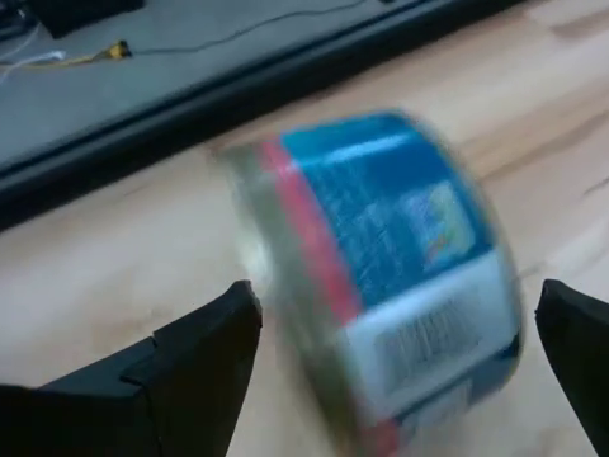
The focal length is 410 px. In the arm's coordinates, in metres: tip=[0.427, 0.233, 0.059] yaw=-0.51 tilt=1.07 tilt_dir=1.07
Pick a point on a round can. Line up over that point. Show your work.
Round can: at (374, 245)
Spot straight below the gripper: (398, 304)
Offset right in the image ~ -0.007 m
Offset up in the image ~ -0.013 m, after correcting for the viewing angle (in raw pixels, the point is above the landing spot)
Image right, in the arm's axes = (cos(yaw), sin(yaw)) = (cos(-0.51), sin(-0.51)) = (0.873, -0.488)
Image up, in the arm's axes = (-sin(yaw), cos(yaw)) = (0.488, 0.873)
Move = offset right * image right + offset up * image up = -0.007 * (0.873, -0.488) + (-0.013) * (0.488, 0.873) = (-0.012, -0.008) m
Target = tip + move = (0.427, 0.233) + (-0.012, -0.008) = (0.415, 0.225) m
Distance to move = sqrt((-0.012)**2 + (-0.008)**2) = 0.014 m
Lined up before moving (within 0.02 m)? 0.014 < 0.02, so yes
